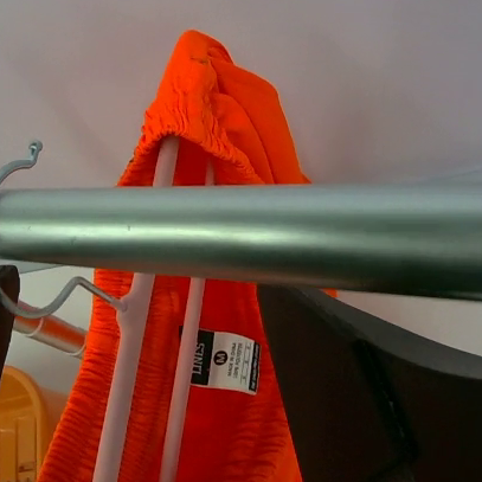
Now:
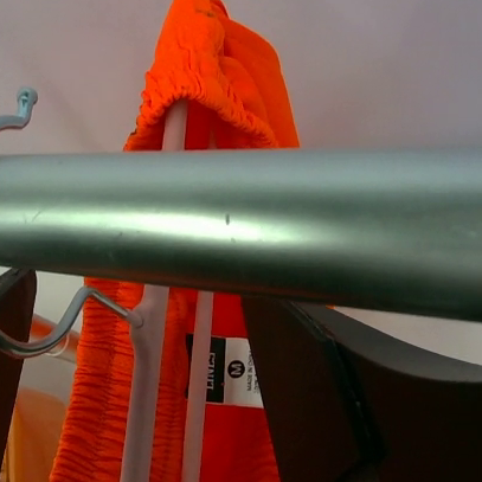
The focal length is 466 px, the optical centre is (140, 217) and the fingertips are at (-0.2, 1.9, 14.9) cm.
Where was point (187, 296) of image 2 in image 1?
[181, 295]
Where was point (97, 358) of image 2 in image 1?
[102, 341]
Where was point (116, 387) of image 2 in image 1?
[113, 365]
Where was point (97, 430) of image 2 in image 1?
[98, 397]
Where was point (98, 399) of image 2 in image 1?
[101, 374]
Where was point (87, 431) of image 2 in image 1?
[89, 397]
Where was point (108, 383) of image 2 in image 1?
[109, 361]
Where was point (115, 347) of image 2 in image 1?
[117, 333]
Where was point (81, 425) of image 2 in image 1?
[84, 392]
